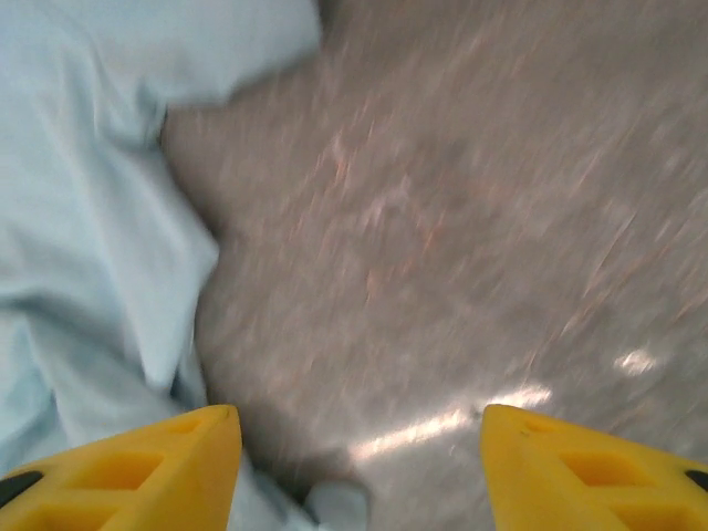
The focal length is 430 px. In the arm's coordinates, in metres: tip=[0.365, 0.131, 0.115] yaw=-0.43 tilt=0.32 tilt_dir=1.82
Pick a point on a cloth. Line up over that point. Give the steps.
Cloth: pixel (108, 254)
Spot straight below the gripper: (406, 297)
Error right in the picture ≈ -0.134 m
Error up in the picture ≈ 0.018 m
Picture right, in the arm's axes = (cos(yaw), sin(yaw)) = (cos(-0.43), sin(-0.43)) = (0.909, -0.417)
Picture up, in the arm's axes = (-sin(yaw), cos(yaw)) = (0.417, 0.909)
Move = error right * picture right + error up * picture up = -0.134 * (0.909, -0.417) + 0.018 * (0.417, 0.909) = (-0.114, 0.072) m
Goal = tip + move = (0.365, 0.131) + (-0.114, 0.072) = (0.251, 0.203) m
Length of the move = sqrt((-0.114)^2 + 0.072^2) = 0.135 m
Lined up to begin with (within 0.02 m)? 0.135 >= 0.02, so no
